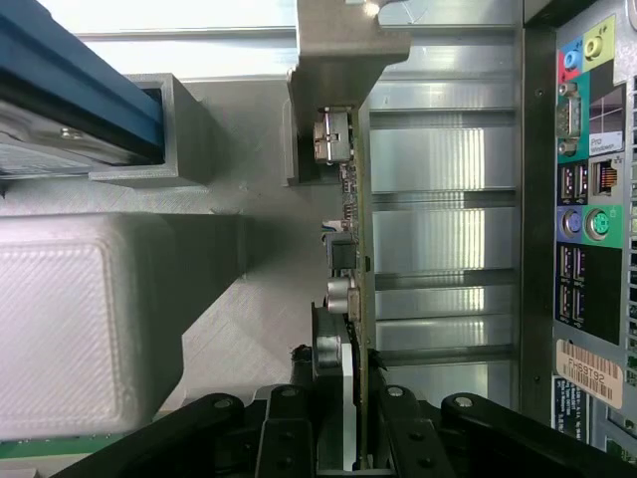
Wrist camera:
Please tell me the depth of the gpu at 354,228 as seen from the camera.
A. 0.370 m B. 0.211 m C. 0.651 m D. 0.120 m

D

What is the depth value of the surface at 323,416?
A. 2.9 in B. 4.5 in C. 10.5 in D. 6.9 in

B

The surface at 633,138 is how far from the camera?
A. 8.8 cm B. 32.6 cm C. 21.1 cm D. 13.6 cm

D

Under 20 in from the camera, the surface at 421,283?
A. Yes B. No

A

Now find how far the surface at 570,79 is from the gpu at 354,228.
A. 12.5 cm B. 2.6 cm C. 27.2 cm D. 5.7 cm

A

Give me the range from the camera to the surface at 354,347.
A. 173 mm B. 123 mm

B

